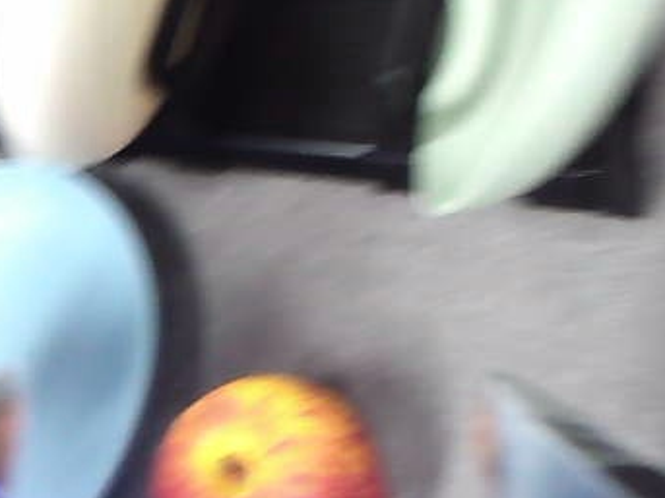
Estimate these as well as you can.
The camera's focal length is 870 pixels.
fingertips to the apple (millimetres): 143
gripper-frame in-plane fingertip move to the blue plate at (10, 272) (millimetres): left 116, then down 102
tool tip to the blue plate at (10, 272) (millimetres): 313
